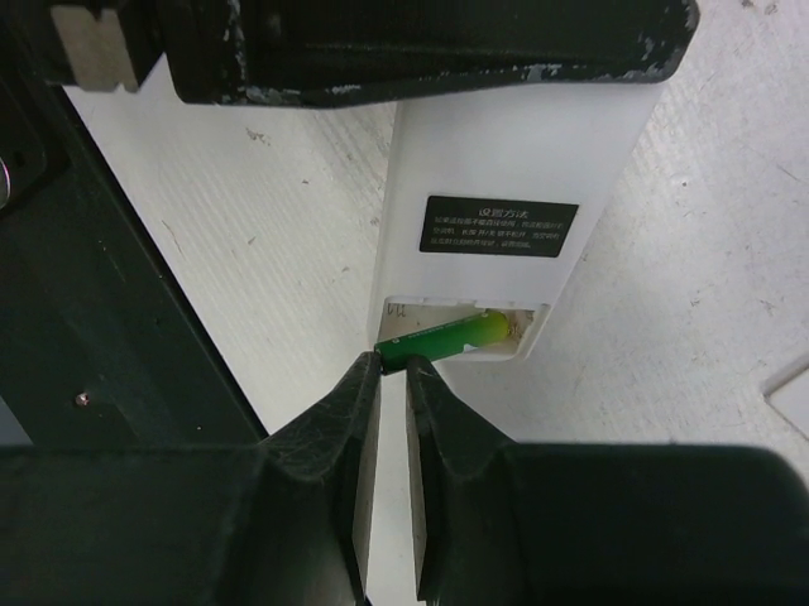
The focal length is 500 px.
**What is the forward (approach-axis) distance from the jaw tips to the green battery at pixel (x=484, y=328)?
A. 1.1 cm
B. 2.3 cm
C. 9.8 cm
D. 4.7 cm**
A

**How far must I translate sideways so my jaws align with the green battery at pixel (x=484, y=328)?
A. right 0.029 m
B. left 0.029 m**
A

